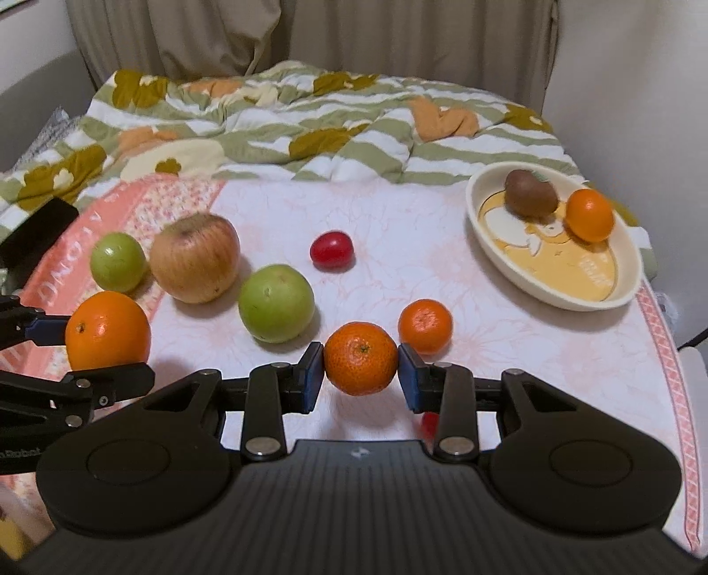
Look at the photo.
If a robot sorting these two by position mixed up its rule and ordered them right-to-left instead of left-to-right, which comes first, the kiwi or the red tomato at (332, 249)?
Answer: The kiwi
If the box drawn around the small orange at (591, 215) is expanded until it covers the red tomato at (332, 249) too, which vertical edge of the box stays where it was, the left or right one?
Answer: Right
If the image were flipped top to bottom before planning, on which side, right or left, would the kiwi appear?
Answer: Right
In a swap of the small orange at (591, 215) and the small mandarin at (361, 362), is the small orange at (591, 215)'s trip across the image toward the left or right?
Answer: Left
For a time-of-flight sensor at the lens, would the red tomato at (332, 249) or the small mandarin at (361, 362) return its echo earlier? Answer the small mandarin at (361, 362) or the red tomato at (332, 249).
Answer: The small mandarin
